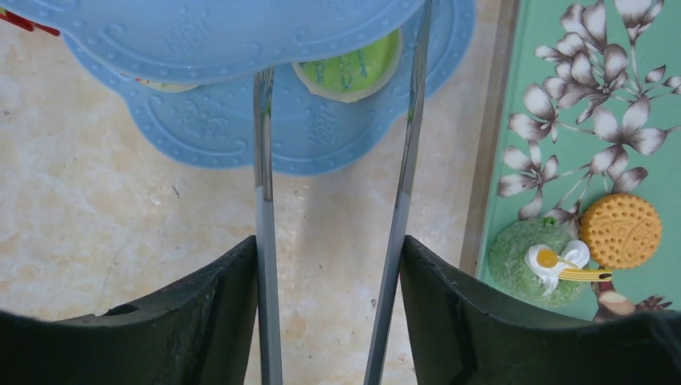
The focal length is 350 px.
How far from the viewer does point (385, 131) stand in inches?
8.44

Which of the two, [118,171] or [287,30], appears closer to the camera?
[287,30]

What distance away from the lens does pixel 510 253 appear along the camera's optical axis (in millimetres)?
214

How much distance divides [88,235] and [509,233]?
0.943 ft

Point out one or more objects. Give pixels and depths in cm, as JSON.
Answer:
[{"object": "green cupcake", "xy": [530, 253], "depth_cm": 19.9}, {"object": "orange biscuit", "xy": [620, 231], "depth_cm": 21.8}, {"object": "green donut", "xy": [348, 68], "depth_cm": 20.3}]

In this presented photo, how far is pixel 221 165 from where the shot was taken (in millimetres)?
218

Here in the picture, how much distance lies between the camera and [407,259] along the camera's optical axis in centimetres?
13.0

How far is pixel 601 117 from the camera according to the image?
0.741 ft

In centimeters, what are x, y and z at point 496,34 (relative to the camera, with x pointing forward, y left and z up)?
(22.9, -10.4, 10.6)

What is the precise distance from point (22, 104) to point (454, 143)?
0.297 m

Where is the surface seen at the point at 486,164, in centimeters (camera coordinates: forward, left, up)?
(23.4, -9.8, 2.1)

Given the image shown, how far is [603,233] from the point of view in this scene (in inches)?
8.59

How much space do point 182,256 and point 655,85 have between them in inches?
13.24

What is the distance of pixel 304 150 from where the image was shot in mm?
222

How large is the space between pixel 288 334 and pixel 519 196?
0.184 meters

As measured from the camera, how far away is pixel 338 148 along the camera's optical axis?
0.219 m

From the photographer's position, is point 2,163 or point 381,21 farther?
point 2,163
